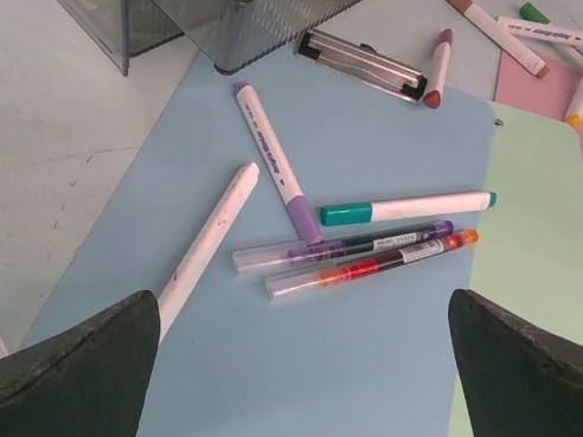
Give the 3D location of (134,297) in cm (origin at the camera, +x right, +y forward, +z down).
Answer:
(-4.2, 13.7, 2.1)

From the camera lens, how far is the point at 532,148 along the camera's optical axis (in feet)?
1.266

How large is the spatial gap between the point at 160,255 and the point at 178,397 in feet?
0.251

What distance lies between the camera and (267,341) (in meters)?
0.267

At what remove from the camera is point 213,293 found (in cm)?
27.3

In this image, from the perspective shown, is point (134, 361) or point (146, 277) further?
point (146, 277)

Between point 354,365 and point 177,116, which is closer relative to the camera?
point 354,365

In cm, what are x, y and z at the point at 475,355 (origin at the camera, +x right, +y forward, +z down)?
(4.6, 12.4, 3.4)

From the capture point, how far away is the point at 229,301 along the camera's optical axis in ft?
0.895

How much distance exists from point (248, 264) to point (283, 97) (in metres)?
0.132

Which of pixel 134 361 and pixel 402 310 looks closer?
pixel 134 361

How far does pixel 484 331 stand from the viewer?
0.388 feet

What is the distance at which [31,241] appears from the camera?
0.264 m

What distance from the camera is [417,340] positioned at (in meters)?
0.287

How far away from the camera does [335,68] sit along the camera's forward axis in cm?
37.4

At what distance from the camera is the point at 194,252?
0.274m

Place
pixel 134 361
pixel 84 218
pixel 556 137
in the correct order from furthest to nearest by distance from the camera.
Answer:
pixel 556 137 → pixel 84 218 → pixel 134 361

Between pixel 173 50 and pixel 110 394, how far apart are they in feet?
0.940

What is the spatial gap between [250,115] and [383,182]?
0.317 feet

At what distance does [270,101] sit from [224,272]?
130mm

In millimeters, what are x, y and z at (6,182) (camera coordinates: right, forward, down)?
(-152, 276, -19)

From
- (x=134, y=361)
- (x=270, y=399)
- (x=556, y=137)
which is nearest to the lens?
(x=134, y=361)

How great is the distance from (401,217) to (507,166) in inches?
4.29
